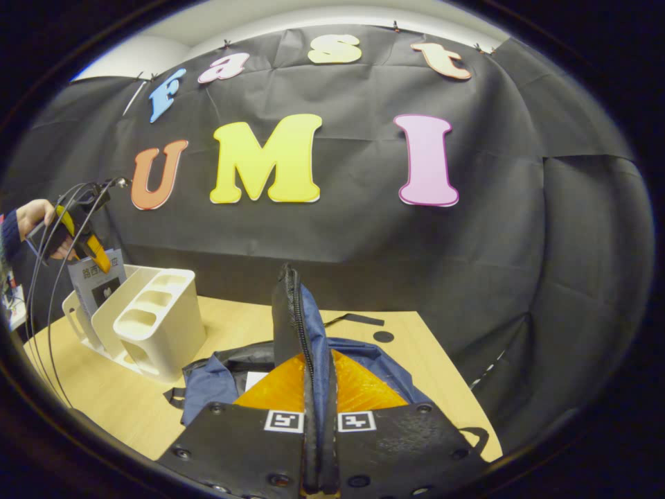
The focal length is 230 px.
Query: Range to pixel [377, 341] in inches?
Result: 20.2 inches
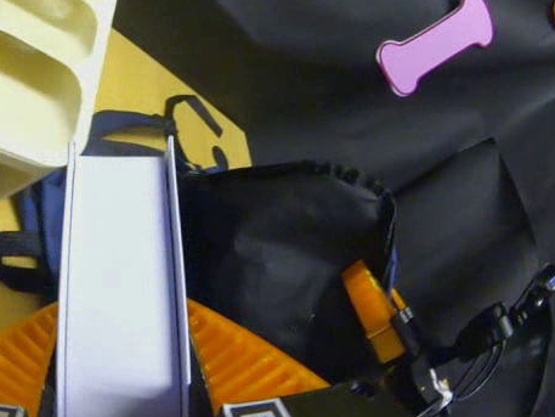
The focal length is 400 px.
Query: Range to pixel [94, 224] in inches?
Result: 4.6 inches
